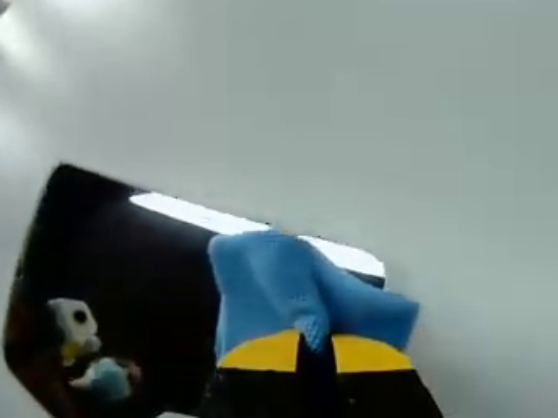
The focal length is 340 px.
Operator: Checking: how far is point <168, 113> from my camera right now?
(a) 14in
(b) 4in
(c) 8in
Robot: (c) 8in
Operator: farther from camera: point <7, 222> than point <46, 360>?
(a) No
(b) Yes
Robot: (b) Yes
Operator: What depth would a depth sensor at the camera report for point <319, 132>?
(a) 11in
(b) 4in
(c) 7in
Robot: (c) 7in
